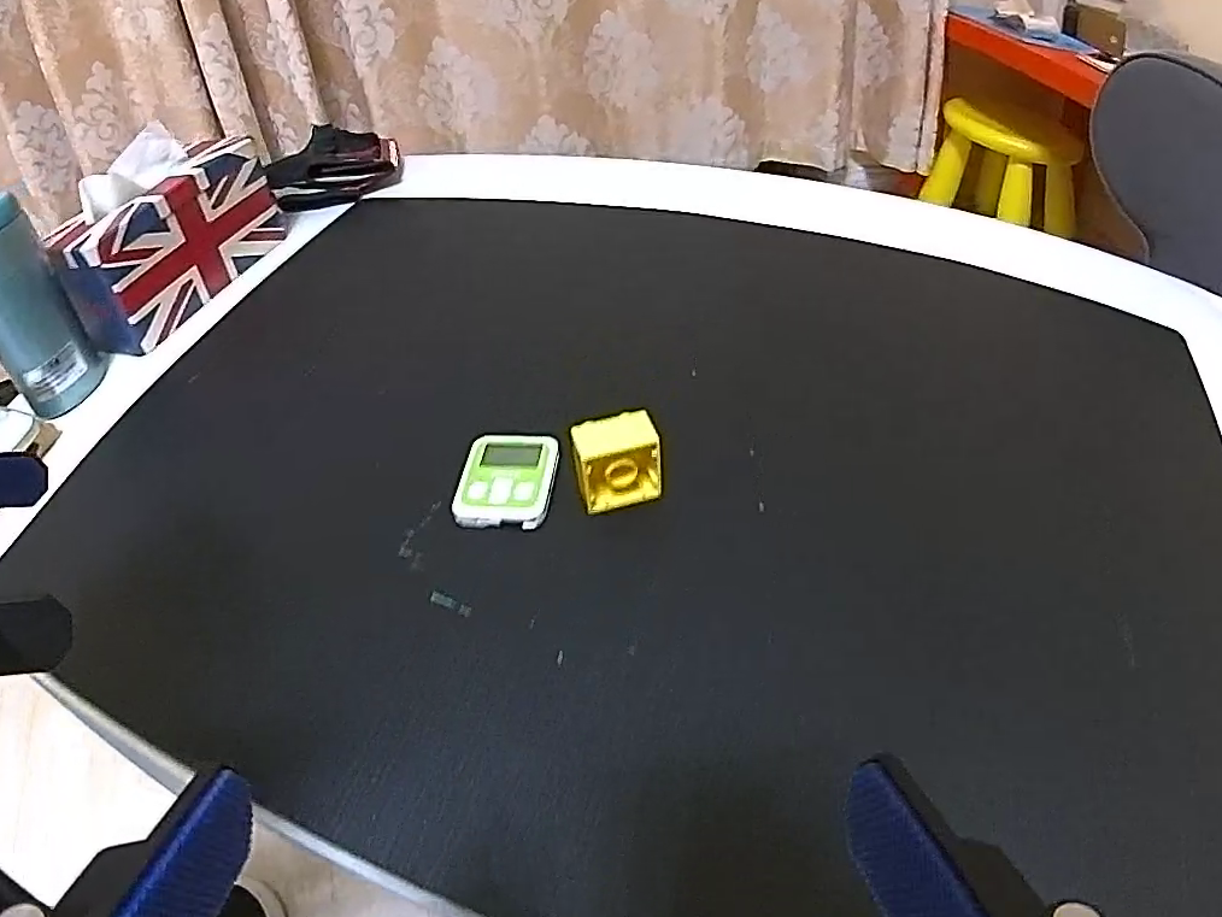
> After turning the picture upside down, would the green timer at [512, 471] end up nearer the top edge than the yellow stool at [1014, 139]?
yes
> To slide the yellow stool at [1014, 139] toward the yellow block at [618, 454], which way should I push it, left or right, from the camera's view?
left
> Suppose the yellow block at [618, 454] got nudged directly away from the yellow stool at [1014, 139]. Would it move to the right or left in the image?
left
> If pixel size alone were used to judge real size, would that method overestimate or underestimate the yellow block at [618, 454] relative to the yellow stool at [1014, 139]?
overestimate
